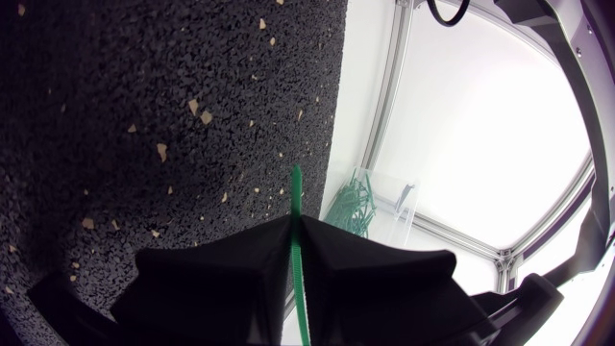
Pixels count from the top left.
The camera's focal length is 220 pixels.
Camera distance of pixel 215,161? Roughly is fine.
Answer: Roughly 96 millimeters.
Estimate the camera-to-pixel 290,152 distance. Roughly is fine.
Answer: Roughly 162 millimeters.
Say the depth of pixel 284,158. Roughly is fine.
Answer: Roughly 157 millimeters.
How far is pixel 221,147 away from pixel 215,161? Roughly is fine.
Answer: Roughly 7 millimeters.
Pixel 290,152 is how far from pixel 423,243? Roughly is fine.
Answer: Roughly 746 millimeters.
